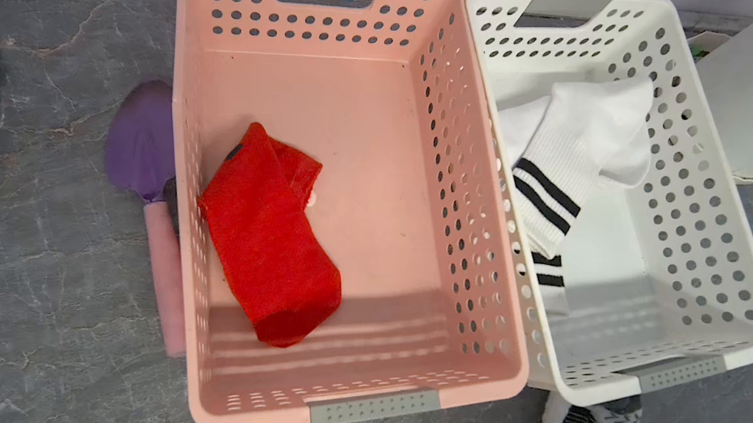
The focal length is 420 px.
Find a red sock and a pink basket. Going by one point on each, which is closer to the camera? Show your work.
Red sock: at (280, 270), depth ≈ 30.5 cm
Pink basket: at (358, 85), depth ≈ 37.7 cm
Compare the depths: 30.5 < 37.7
Closer to the camera: red sock
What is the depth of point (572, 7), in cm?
35.4
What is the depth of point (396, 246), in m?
0.354
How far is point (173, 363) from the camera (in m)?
0.307
